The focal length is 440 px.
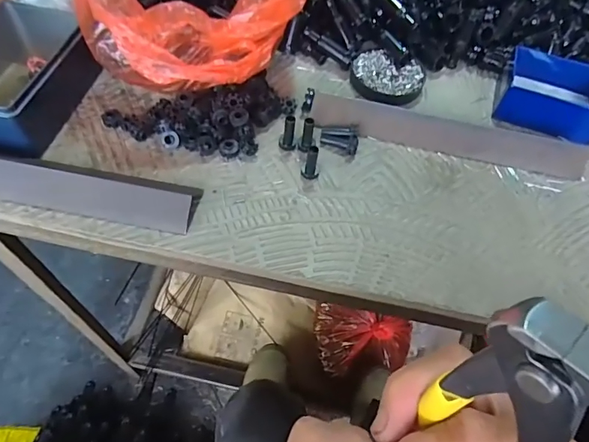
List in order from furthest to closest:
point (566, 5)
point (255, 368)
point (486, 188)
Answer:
point (255, 368)
point (566, 5)
point (486, 188)

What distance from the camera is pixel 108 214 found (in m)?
0.38

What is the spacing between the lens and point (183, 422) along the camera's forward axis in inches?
40.51

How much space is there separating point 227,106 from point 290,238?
15.2 centimetres

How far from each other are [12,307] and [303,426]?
1.27m

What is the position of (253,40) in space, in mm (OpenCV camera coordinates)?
(-38, -169, 407)

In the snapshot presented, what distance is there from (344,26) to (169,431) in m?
0.90

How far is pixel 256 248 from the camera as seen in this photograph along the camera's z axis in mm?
379

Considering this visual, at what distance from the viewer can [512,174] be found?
0.45 metres

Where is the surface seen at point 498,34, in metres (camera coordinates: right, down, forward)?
(0.253, -0.231, 0.539)

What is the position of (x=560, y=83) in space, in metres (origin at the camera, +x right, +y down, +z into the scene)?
(0.315, -0.163, 0.517)

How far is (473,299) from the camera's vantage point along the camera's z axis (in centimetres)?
36.8

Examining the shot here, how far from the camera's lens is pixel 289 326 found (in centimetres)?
105.1

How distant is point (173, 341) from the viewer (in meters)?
1.19

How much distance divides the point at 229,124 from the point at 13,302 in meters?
1.07

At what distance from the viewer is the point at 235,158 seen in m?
0.43

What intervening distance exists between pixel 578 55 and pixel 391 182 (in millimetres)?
338

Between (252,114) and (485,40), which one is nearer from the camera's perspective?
(252,114)

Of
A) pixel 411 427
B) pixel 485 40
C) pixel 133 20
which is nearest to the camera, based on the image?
pixel 411 427

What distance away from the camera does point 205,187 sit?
0.41 meters

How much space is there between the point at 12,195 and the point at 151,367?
2.265ft

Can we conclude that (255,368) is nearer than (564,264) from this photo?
No
